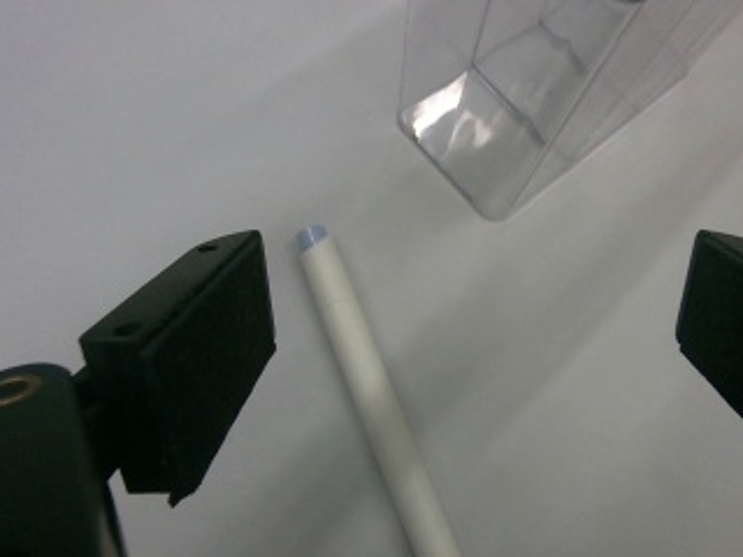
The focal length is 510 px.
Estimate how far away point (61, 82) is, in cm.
18.8
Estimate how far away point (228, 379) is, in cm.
8.3
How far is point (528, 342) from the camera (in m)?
0.178
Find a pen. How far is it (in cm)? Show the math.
Pixel: (363, 374)
Opposite edges: (353, 403), (392, 388)
Size in the image = sqrt((392 - 353)^2 + (403 - 388)^2) = 42 px
Actual size ≈ 1.3 cm
Distance = focal length * actual size / size in the image = 510 * 1.3 / 42 = 15.8 cm
